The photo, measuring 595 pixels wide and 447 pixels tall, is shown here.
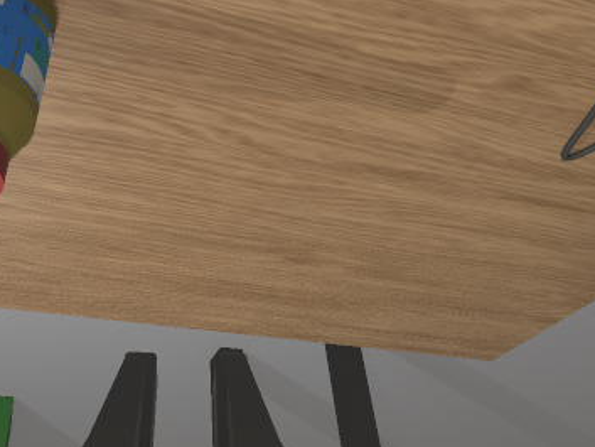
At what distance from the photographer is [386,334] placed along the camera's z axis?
62.3 cm

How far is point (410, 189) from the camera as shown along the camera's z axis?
42.7cm

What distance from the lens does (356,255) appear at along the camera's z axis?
0.49 m

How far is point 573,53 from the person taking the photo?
34.6 centimetres

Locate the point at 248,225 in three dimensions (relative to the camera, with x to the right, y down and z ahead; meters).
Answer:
(-0.038, 0.001, 0.438)

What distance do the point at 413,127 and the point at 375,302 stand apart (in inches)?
9.04

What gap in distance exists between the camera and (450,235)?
482mm

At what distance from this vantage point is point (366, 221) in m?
0.45

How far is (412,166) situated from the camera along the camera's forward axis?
1.333ft

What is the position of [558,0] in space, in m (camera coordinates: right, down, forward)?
(0.129, -0.112, 0.316)

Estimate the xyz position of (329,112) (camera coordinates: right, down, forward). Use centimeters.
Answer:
(1.8, -6.7, 35.5)

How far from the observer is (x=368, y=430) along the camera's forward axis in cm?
200.3

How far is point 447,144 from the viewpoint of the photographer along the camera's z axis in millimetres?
393
